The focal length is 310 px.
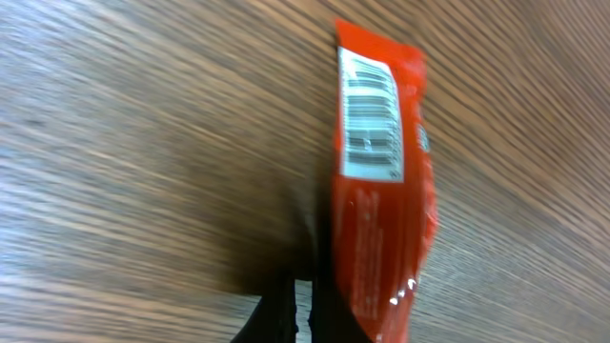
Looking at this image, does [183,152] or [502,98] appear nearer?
[183,152]

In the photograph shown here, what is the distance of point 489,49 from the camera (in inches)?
4.31

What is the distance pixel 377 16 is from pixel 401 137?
0.124 feet

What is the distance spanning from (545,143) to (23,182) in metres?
0.18

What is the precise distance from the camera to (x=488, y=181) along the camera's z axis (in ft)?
0.40

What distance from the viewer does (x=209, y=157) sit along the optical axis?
8.4 centimetres

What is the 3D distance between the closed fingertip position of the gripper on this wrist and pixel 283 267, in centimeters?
0.8

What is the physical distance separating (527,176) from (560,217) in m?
0.04

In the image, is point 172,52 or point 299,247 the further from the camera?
point 299,247

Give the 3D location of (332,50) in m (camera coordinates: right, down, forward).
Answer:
(0.008, -0.036, 0.090)

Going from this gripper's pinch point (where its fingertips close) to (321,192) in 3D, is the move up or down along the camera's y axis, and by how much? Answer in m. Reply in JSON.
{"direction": "up", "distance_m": 0.027}

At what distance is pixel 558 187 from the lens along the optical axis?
0.14 m

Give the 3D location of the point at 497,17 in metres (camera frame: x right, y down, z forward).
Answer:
(0.068, -0.055, 0.108)

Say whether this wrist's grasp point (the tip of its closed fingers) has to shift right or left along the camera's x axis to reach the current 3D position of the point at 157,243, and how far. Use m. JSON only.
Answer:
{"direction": "left", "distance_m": 0.039}

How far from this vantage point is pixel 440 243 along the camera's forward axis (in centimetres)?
12.0

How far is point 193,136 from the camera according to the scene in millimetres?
82

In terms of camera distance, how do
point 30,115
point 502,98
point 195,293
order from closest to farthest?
point 30,115
point 195,293
point 502,98

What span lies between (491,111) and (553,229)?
0.07 metres

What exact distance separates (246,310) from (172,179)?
0.155ft

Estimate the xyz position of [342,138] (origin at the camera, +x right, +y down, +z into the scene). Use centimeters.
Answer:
(1.1, -1.0, 9.0)

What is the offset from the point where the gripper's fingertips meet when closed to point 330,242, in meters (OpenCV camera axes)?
(0.009, -0.011, 0.007)

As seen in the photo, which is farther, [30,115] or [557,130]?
[557,130]

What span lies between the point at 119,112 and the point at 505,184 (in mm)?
139

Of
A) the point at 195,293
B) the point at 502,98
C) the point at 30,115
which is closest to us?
the point at 30,115

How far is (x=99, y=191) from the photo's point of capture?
77mm

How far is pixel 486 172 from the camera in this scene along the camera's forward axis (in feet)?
0.40

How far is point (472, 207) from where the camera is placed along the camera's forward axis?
12.2 centimetres
